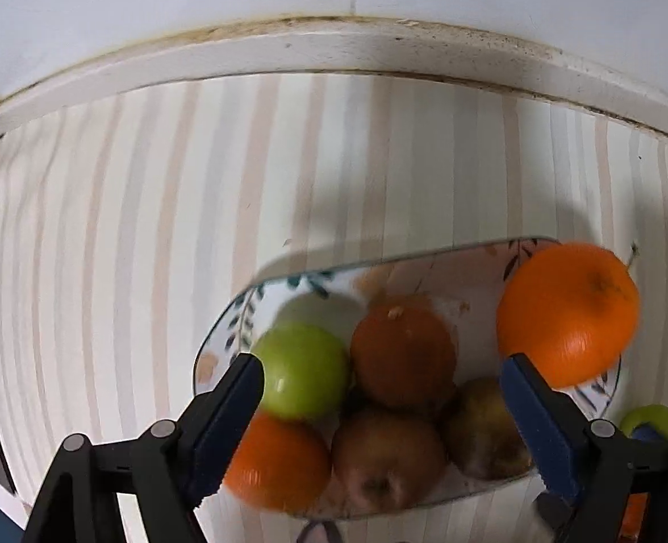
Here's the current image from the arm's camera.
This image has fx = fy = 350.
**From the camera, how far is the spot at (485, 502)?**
Roughly 201 millimetres

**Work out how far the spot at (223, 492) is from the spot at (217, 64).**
Roughly 314 millimetres

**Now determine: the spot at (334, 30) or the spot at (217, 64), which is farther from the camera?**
The spot at (217, 64)

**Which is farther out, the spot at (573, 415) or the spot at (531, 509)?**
The spot at (531, 509)

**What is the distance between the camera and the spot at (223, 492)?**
Roughly 217 millimetres

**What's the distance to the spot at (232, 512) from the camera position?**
Roughly 216 millimetres

